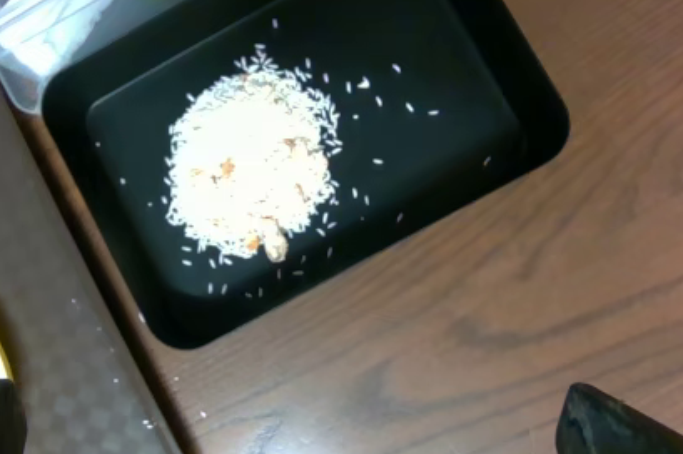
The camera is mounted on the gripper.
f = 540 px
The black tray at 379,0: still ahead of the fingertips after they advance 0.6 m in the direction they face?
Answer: no
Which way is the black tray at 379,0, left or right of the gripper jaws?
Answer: right
